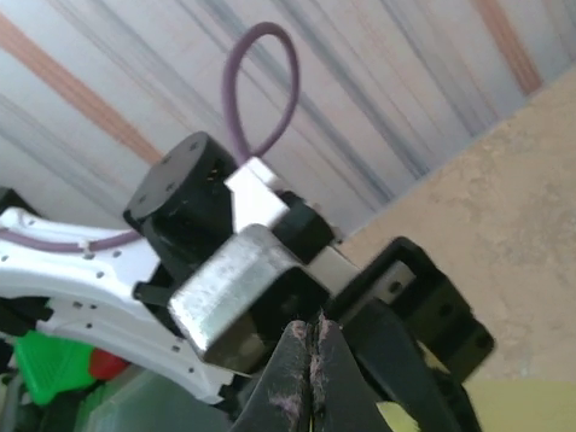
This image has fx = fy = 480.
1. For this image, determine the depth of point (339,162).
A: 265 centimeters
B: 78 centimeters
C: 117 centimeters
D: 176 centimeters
B
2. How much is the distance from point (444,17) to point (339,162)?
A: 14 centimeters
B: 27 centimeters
B
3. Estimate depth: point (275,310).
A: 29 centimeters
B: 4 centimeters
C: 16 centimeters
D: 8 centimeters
C
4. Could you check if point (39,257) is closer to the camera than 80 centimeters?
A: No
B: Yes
B
